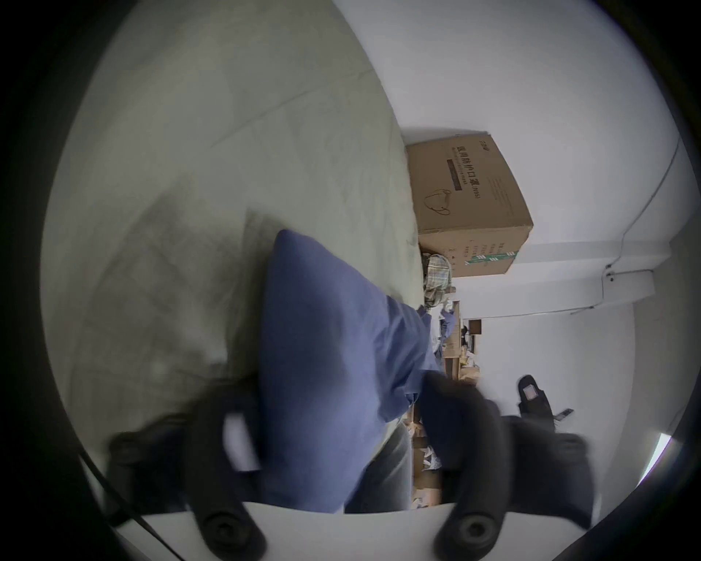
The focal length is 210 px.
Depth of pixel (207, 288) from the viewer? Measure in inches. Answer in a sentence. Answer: Relative to the camera, pixel (207, 288) sits at a depth of 2.7 inches.
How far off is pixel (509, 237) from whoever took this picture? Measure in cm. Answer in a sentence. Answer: The depth of pixel (509, 237) is 67.7 centimeters.
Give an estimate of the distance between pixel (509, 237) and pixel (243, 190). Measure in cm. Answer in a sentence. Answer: Between pixel (509, 237) and pixel (243, 190), the distance is 93.0 centimeters.
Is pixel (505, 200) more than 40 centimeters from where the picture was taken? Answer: yes
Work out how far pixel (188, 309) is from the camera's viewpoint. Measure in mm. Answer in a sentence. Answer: In camera coordinates, pixel (188, 309) has a depth of 60 millimeters.
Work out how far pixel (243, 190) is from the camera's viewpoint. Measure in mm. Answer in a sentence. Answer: Along the camera's viewing axis, pixel (243, 190) is 82 millimeters out.
